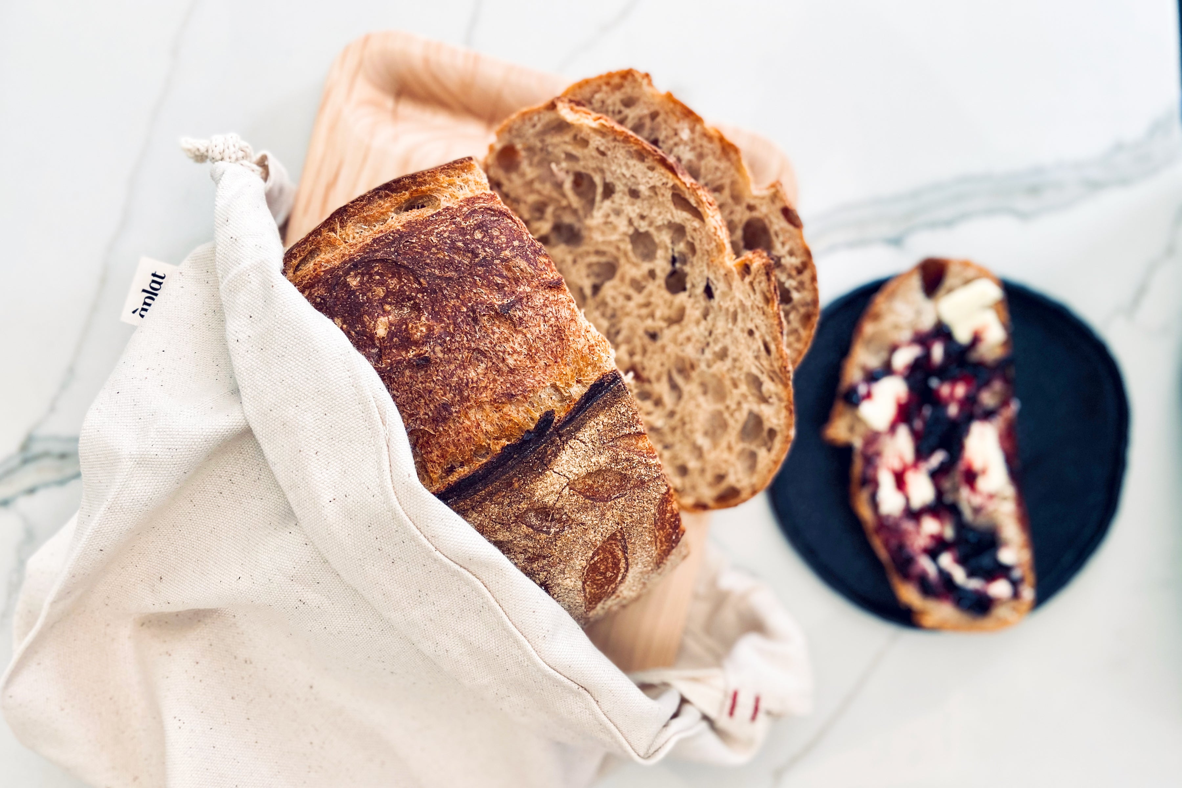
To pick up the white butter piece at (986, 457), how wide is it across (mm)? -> 18
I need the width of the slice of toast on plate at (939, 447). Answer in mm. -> 81
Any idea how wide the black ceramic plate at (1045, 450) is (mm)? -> 162
